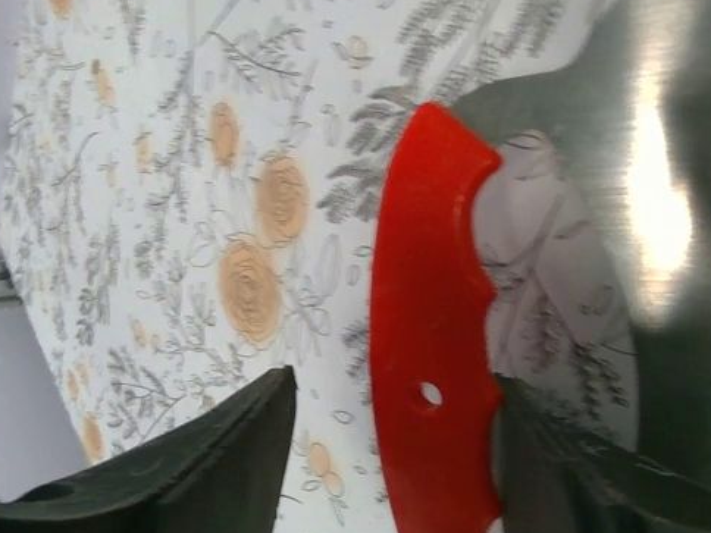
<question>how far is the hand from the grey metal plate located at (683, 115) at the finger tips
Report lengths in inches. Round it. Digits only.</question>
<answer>3</answer>
